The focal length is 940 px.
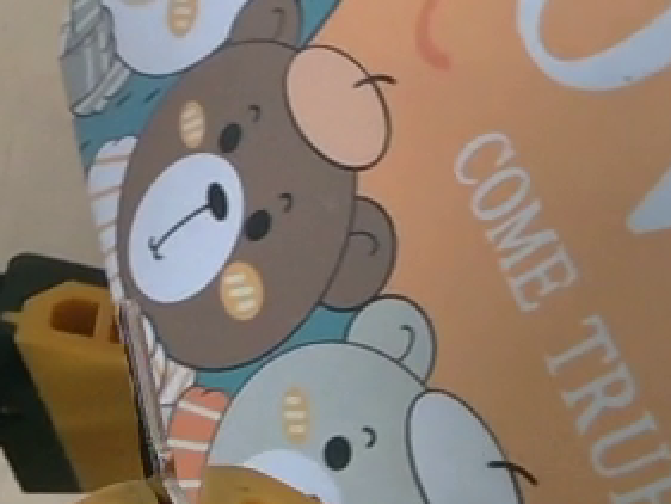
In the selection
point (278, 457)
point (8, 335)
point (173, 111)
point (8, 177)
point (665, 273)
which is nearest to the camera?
point (665, 273)

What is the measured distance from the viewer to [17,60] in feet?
1.096

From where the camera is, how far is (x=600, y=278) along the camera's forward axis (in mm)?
101

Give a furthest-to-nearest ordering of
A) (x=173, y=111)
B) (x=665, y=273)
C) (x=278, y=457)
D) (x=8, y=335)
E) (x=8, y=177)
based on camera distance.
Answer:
(x=8, y=177) > (x=8, y=335) > (x=173, y=111) > (x=278, y=457) > (x=665, y=273)

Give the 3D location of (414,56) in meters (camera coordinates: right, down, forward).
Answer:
(0.010, -0.025, 0.120)

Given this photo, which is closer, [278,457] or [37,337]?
[278,457]

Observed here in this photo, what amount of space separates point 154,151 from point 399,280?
0.054 metres

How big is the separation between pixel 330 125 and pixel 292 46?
1.5cm

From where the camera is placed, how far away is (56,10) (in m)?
0.321

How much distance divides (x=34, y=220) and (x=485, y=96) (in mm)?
230

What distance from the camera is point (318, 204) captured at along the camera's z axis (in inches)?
5.01

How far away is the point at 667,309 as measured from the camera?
0.316 feet

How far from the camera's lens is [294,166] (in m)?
0.131

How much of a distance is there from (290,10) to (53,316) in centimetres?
9.5

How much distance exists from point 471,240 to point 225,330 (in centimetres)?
4.1

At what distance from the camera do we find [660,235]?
0.098 meters

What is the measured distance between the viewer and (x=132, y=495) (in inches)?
3.40

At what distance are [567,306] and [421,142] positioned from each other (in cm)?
2.8

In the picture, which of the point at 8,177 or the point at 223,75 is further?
the point at 8,177

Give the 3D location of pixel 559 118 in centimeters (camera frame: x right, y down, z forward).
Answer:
(2.4, -1.5, 10.6)

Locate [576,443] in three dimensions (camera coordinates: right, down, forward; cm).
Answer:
(2.4, 1.9, 10.0)

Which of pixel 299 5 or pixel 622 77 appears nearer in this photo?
pixel 622 77

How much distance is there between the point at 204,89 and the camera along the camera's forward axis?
14.6cm
